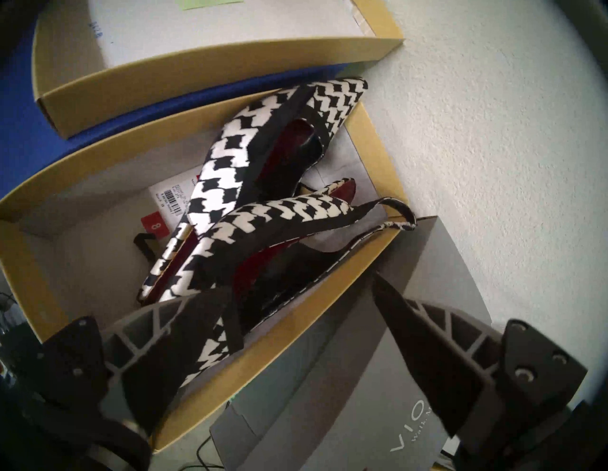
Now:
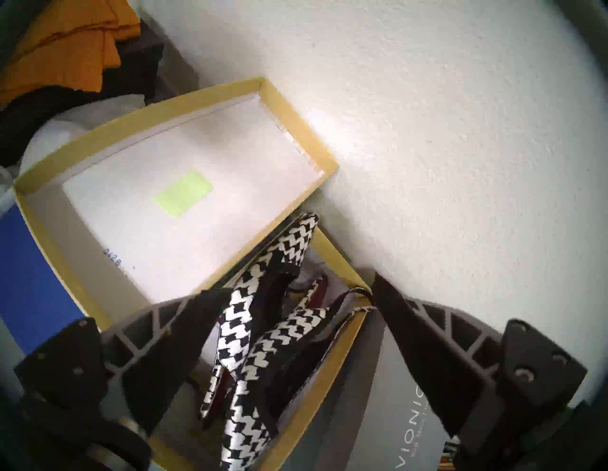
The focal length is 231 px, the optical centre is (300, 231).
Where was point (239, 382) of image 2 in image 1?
[203, 239]
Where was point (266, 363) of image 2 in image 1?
[251, 228]
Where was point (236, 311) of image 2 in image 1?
[228, 146]
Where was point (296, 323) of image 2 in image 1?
[306, 202]
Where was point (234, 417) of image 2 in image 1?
[176, 286]
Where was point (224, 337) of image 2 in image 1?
[203, 182]
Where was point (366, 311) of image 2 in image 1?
[399, 228]
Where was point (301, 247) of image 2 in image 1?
[338, 107]
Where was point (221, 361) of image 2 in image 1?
[190, 216]
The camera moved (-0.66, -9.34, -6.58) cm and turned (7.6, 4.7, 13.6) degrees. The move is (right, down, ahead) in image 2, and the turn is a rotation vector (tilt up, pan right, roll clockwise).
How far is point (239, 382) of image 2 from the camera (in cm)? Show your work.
Same point in image 1: (203, 239)
Lens distortion: too large to triangulate
Depth by eye ≈ 18.0 cm
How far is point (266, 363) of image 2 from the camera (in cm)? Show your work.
Same point in image 1: (251, 228)
Lens distortion: too large to triangulate
Depth by eye ≈ 19.6 cm
